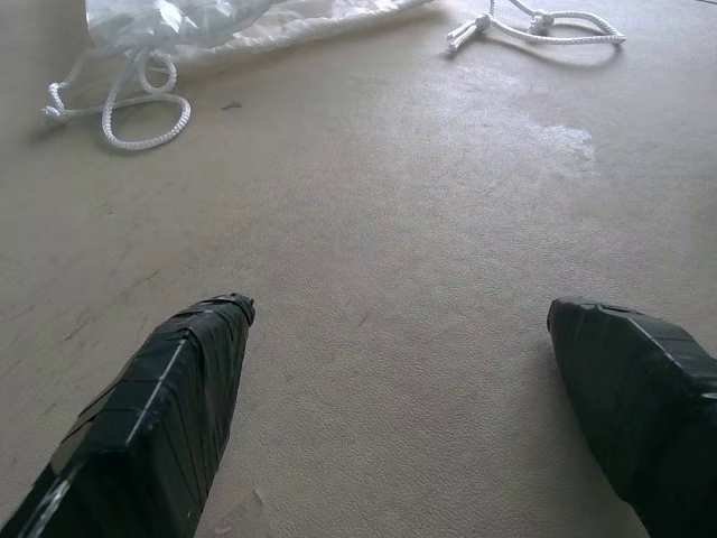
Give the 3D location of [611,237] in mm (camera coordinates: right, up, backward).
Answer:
(75, 9, -126)

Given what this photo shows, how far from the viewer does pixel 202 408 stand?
70 millimetres

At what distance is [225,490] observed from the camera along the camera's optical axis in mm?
86

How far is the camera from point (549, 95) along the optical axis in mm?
179

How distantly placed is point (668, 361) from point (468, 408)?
4.2cm

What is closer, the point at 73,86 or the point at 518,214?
the point at 518,214

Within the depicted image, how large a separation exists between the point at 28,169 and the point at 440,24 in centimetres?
20.0

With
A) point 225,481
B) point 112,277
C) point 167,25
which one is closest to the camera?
point 225,481

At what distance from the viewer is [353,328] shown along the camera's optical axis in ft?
0.363

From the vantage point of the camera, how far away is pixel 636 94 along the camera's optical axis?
177 millimetres

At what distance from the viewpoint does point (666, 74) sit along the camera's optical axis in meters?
0.186

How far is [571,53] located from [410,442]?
0.195 meters

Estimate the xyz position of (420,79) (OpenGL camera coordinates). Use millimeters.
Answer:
(30, 83, -192)

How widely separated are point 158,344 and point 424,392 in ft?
0.187

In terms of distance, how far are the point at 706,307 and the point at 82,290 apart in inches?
6.47

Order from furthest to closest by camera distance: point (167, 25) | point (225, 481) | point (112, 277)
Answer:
point (167, 25), point (112, 277), point (225, 481)

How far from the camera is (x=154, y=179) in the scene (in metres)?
0.156

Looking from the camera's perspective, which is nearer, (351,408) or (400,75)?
(351,408)

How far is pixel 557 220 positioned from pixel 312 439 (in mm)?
95

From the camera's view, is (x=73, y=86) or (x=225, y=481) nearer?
(x=225, y=481)

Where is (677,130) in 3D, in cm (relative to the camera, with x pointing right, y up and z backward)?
(11.9, 5.0, -15.9)

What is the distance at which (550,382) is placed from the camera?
0.099 m

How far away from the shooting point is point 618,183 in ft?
0.465
